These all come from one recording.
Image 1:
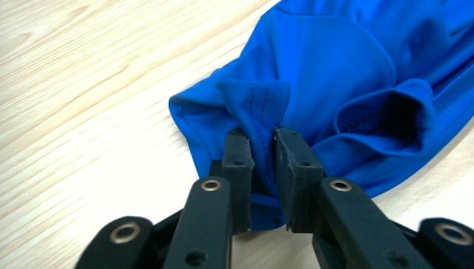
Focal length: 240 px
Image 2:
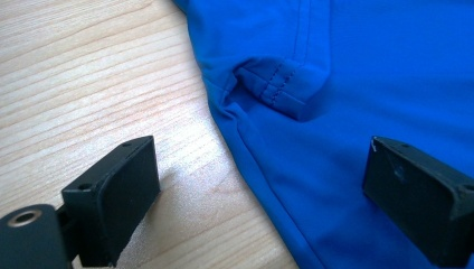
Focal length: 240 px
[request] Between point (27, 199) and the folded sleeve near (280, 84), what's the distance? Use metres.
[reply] 0.114 metres
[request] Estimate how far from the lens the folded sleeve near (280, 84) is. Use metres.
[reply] 0.108 metres
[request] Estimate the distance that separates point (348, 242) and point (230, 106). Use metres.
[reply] 0.071 metres
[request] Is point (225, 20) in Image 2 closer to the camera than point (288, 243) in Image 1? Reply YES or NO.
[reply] NO
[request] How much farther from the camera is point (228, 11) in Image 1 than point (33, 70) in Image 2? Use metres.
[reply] 0.056 metres
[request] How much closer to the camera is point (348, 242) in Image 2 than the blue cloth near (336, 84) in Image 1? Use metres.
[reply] 0.032 metres
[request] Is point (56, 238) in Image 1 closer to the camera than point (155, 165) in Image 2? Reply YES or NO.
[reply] NO
